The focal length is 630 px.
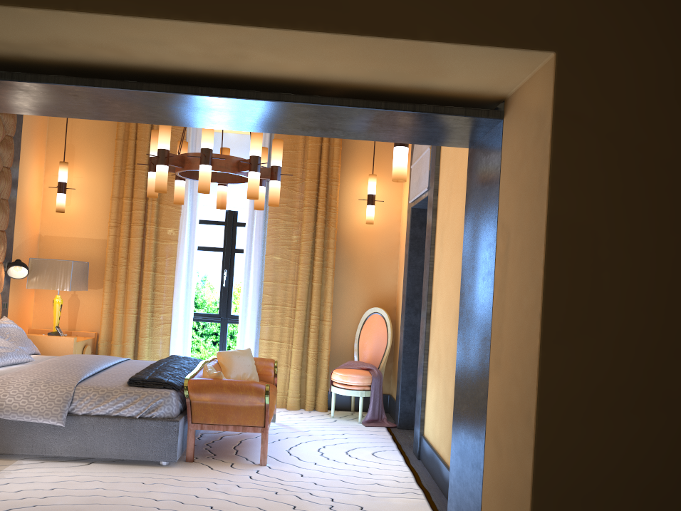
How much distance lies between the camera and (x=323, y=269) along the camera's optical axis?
6.80 m

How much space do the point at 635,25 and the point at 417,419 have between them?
3.62 m

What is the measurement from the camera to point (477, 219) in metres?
3.07

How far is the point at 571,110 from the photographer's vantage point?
221 centimetres

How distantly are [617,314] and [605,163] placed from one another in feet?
1.72

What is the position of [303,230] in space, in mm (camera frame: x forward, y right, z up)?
(6737, -399, 265)

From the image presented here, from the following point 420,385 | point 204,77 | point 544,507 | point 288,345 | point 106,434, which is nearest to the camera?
point 544,507

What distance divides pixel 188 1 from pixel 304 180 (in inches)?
184

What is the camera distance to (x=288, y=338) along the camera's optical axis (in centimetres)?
674

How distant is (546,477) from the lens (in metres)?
2.15

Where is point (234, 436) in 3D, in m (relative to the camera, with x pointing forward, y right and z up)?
(5.35, -0.91, -1.54)

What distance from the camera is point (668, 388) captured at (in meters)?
2.19

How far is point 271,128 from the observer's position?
3.18m

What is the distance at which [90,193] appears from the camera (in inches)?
269

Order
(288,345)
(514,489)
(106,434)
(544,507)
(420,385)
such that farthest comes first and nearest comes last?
(288,345) → (420,385) → (106,434) → (514,489) → (544,507)

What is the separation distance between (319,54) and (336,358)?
4.90 metres

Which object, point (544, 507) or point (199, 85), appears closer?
point (544, 507)

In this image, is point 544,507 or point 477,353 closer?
point 544,507

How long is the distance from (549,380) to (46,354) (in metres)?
5.29

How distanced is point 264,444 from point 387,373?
2609mm

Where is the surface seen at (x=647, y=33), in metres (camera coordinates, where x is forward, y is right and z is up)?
(2.24, 1.08, 0.78)

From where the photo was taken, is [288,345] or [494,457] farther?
[288,345]

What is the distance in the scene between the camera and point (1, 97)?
2923mm
